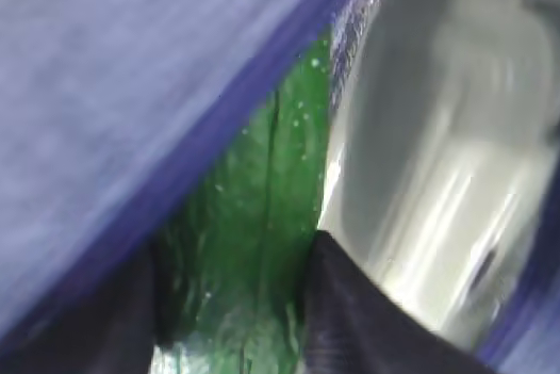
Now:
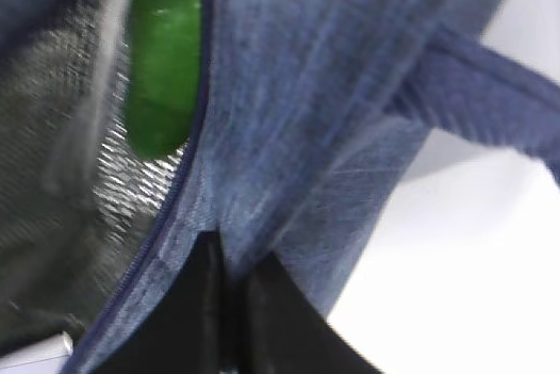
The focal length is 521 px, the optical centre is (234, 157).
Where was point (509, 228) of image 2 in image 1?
out of view
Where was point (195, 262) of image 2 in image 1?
on the gripper
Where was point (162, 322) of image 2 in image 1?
on the gripper
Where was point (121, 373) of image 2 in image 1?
on the gripper
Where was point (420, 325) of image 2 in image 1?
out of view
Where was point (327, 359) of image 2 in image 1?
on the gripper
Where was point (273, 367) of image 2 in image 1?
on the gripper
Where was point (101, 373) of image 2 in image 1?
on the gripper
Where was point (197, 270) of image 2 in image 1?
on the gripper
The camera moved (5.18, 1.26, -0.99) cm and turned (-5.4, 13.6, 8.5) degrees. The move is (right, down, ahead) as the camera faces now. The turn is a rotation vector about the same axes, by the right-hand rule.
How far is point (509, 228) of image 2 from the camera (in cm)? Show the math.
Match in image 1: out of view, so can't triangulate
Depth by eye ≈ 15.6 cm
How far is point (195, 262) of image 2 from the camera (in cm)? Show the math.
Match in image 1: it moves with the camera, so can't triangulate
Depth by eye ≈ 10.3 cm
